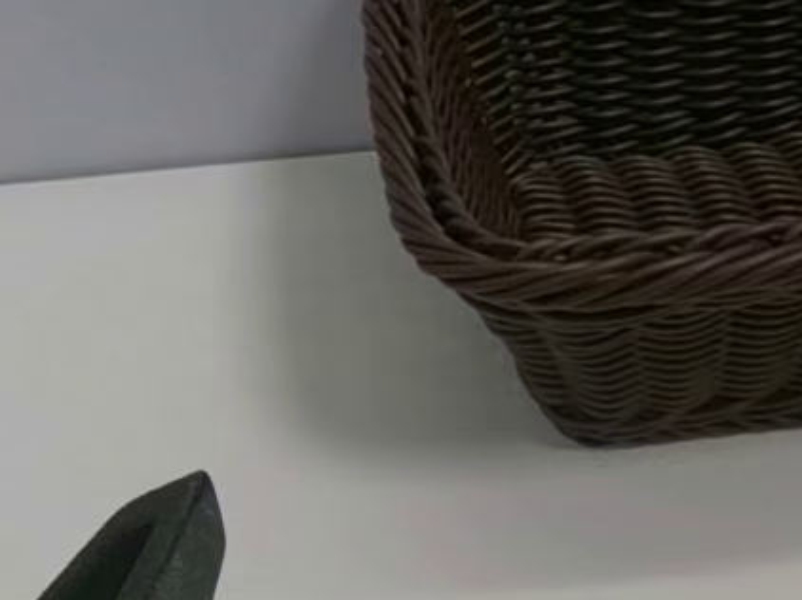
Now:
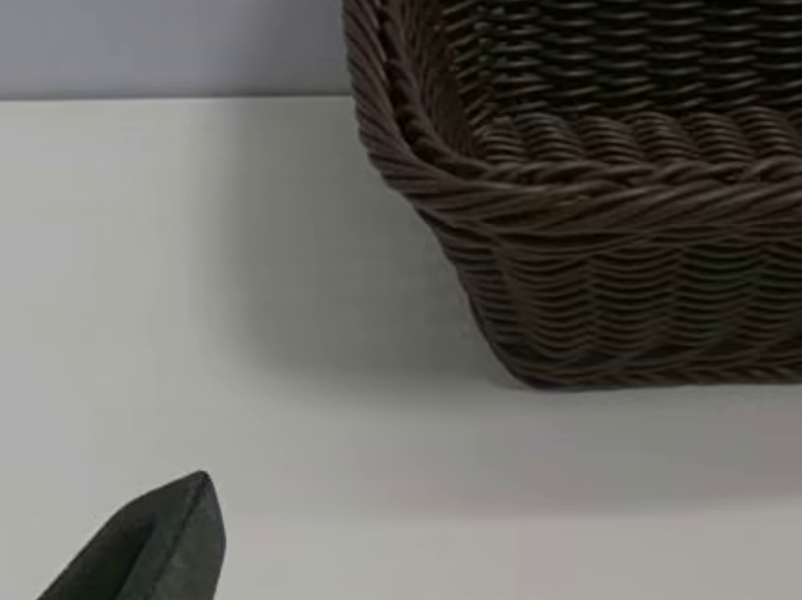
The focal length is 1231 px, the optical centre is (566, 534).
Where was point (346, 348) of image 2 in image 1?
[395, 415]
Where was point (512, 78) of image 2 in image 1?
[547, 123]
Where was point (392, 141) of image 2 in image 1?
[424, 223]
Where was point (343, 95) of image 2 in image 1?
[378, 149]
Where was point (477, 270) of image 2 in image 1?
[521, 340]
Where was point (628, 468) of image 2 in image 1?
[686, 525]
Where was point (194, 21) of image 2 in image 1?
[226, 89]
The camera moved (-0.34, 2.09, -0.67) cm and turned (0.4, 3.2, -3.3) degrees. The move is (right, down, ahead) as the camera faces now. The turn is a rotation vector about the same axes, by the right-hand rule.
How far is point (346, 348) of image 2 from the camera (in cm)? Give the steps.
Match in image 1: (395, 415)
Lens distortion: small
With the camera's turn undone = (395, 415) rotated by (-0.4, -3.2, 3.3) degrees = (331, 411)
Disparity in y = 411 − 348 = 63 px
Pixels from centre = 411 − 534 = -123 px
Depth = (focal length × move down − pixels from centre × move ahead) / disparity = (1231 × 2.09 − (-123) × (-0.67)) / 63 = (2572.79 − 82.41) / 63 = 2490.38 / 63 = 39.5 cm
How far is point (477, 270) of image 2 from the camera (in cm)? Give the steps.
Match in image 1: (521, 340)
Lens distortion: small
With the camera's turn undone = (521, 340) rotated by (-0.4, -3.2, 3.3) degrees = (463, 344)
Disparity in y = 344 − 270 = 74 px
Pixels from centre = 344 − 534 = -190 px
Depth = (focal length × move down − pixels from centre × move ahead) / disparity = (1231 × 2.09 − (-190) × (-0.67)) / 74 = (2572.79 − 127.3) / 74 = 2445.49 / 74 = 33.0 cm
